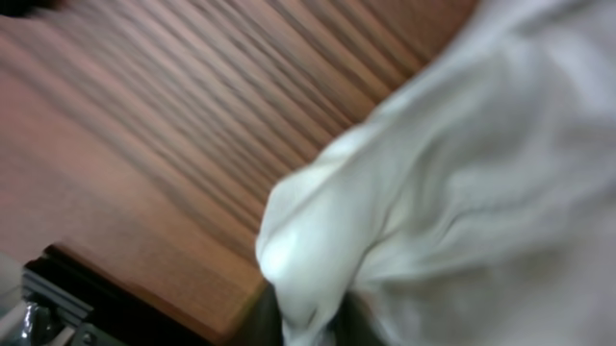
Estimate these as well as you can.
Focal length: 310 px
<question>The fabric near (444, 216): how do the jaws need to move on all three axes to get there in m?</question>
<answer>right by 0.048 / up by 0.012 / forward by 0.019</answer>
